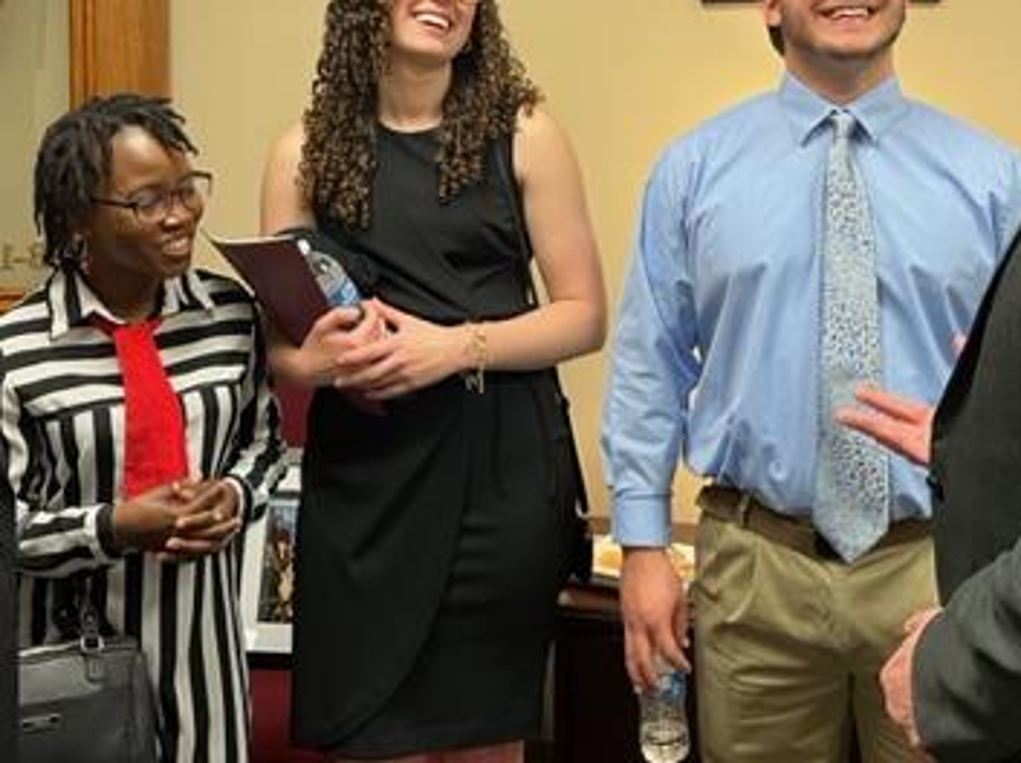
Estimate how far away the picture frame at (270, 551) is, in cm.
271.7
